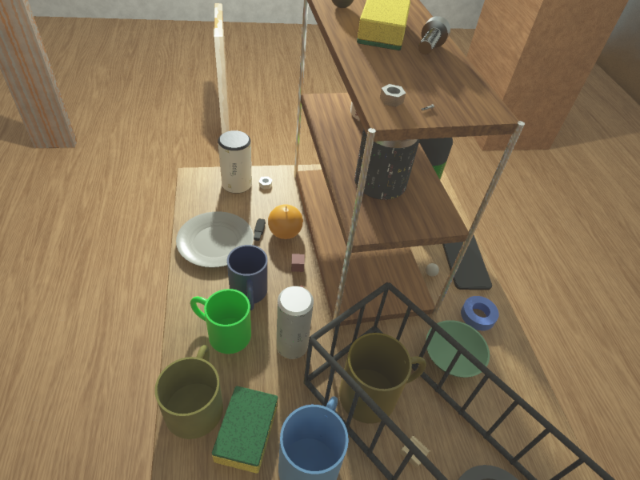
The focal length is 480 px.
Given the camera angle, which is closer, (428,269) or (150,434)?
(428,269)

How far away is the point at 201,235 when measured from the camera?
0.945 meters

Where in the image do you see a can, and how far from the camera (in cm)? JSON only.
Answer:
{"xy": [294, 322], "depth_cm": 69.9}

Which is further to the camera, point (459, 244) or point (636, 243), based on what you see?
point (636, 243)

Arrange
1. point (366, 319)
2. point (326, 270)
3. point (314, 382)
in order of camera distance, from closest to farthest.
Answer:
point (314, 382) → point (366, 319) → point (326, 270)

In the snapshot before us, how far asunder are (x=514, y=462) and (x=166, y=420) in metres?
0.499

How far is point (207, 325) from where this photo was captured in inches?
29.41

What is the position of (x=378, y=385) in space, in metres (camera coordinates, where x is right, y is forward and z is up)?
(0.092, 0.761, -0.231)

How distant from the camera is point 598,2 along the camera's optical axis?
2098 mm

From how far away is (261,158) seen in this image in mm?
2432

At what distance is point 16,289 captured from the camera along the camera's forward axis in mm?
1787

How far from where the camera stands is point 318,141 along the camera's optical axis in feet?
2.767

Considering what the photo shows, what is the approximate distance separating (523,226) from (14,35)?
234.8cm

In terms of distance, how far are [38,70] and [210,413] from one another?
2011 mm

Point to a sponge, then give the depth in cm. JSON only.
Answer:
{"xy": [383, 23], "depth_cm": 65.4}

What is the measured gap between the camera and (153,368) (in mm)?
1620

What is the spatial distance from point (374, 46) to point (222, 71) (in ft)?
5.003

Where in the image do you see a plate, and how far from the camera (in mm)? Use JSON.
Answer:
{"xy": [213, 238], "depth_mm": 944}

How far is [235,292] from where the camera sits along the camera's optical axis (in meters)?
0.767

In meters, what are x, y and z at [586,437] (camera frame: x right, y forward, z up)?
(0.882, 1.583, -0.652)
